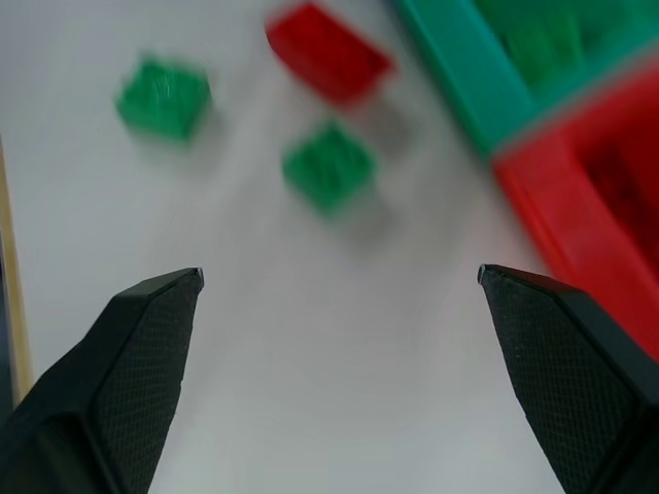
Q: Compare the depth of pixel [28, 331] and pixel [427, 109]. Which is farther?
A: Pixel [427, 109], it's more distant.
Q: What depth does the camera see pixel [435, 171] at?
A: 8.2in from the camera.
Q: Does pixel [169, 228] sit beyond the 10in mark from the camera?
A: no
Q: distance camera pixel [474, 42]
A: 7.5in.
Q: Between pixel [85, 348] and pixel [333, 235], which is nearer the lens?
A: Pixel [85, 348] is nearer the lens.
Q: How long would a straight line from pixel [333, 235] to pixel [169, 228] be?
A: approx 3.0in
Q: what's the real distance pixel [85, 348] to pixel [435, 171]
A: About 7.2in apart.
